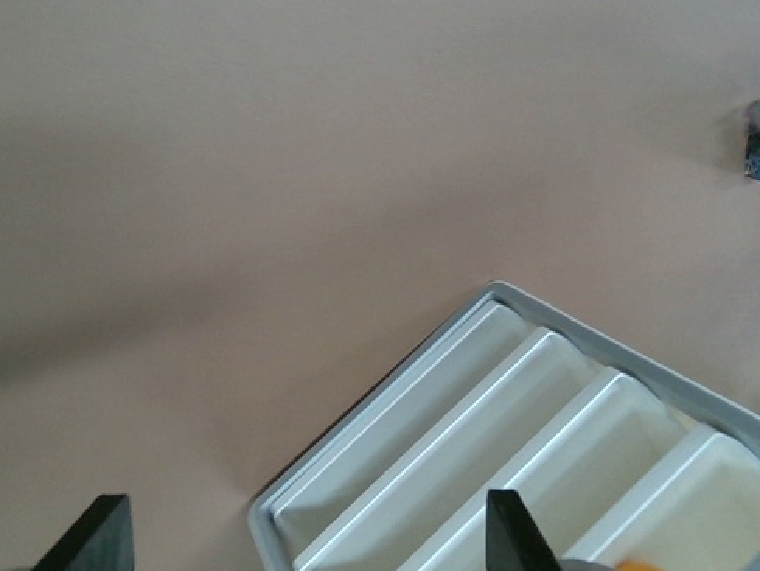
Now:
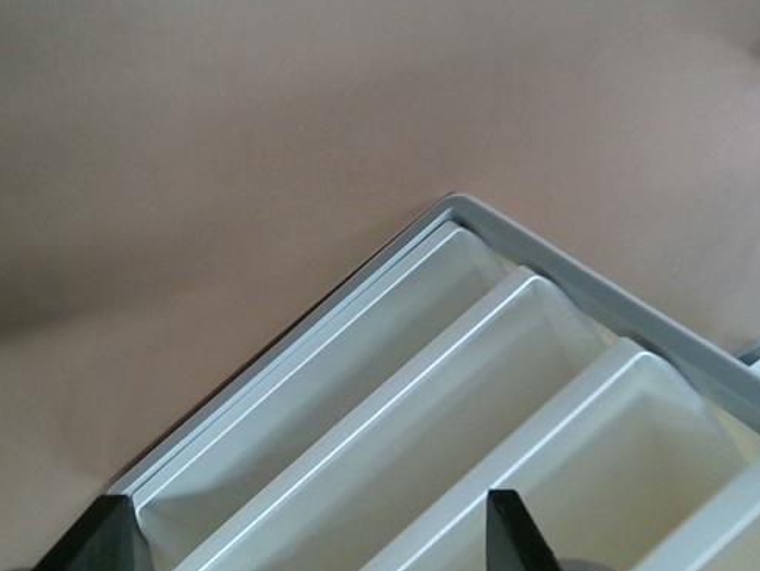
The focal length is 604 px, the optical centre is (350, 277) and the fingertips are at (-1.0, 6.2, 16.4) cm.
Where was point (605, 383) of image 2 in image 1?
[596, 395]
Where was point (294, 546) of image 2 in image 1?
[389, 537]
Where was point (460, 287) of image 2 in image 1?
[503, 345]
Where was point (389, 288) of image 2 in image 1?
[451, 349]
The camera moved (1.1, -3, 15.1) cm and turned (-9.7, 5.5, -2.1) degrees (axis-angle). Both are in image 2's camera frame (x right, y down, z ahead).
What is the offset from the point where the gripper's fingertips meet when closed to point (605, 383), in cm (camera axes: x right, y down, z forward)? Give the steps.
Same point in image 1: (596, 395)
Lens distortion: small
With the camera's turn undone = (596, 395) rotated by (9.7, -5.5, 2.1) degrees = (524, 297)
Disparity in y = 297 - 383 = -86 px
Pixels from centre = 297 - 277 = 20 px
Depth = (focal length * move down - pixels from centre * move ahead) / disparity = (604 * (-3) - 20 * 15.1) / (-86) = (-1812 - 302) / (-86) = -2114 / (-86) = 24.6 cm
Right of the camera = (x - centre x) * depth / focal length = (605 - 350) * 24.6 / 604 = 10.4 cm
Down from the camera = (y - centre y) * depth / focal length = (383 - 277) * 24.6 / 604 = 4.3 cm
Offset = (right, down, depth) - fingertips = (10.4, 4.3, 24.6) - (-1.0, 6.2, 16.4) = (11.4, -1.9, 8.2) cm
Between the fingers? no
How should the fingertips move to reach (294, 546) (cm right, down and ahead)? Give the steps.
Same point in image 1: (389, 537)
Lens distortion: small
With the camera's turn undone = (389, 537) rotated by (9.7, -5.5, 2.1) degrees = (323, 423)
Disparity in y = 423 - 546 = -123 px
Pixels from centre = 423 - 277 = 146 px
Depth = (focal length * move down - pixels from centre * move ahead) / disparity = (604 * (-3) - 146 * 15.1) / (-123) = (-1812 - 2204.6) / (-123) = -4016.6 / (-123) = 32.7 cm
Right of the camera = (x - centre x) * depth / focal length = (294 - 350) * 32.7 / 604 = -3.0 cm
Down from the camera = (y - centre y) * depth / focal length = (546 - 277) * 32.7 / 604 = 14.6 cm
Offset = (right, down, depth) - fingertips = (-3.0, 14.6, 32.7) - (-1.0, 6.2, 16.4) = (-2.0, 8.4, 16.3) cm
Between the fingers? no
